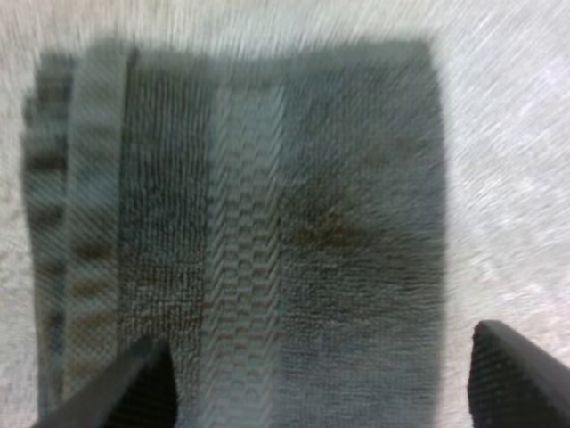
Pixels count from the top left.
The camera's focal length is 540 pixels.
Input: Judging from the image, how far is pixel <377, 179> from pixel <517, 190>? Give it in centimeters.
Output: Around 7.3 centimeters
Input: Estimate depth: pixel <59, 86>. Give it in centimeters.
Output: Around 18.2 centimeters
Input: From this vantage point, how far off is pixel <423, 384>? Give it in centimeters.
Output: Around 19.0 centimeters
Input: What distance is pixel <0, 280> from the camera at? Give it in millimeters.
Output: Around 226 millimeters
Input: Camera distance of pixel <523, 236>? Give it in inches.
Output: Around 8.6 inches
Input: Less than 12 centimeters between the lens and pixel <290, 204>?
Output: No
